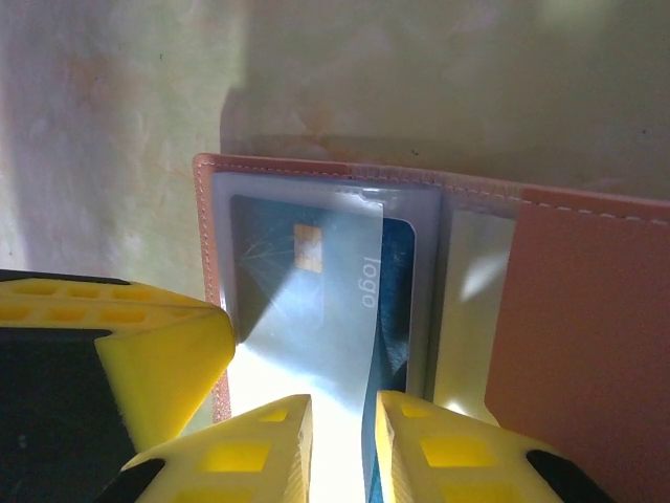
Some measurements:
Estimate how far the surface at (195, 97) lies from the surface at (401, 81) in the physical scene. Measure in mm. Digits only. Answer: 76
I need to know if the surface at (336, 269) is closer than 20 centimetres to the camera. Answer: yep
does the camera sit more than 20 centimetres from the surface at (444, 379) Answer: nope
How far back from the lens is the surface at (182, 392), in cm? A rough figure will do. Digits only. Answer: 10
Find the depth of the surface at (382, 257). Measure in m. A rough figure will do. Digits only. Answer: 0.08
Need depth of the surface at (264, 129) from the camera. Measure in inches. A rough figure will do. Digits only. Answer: 5
